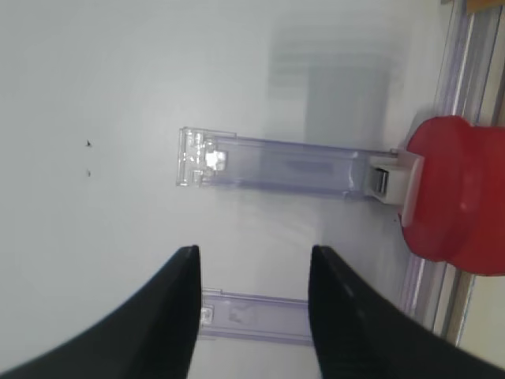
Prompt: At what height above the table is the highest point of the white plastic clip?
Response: 2.0 inches

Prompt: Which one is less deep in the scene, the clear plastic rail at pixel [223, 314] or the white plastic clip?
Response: The white plastic clip

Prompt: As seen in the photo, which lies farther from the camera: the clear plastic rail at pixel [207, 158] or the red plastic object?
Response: The clear plastic rail

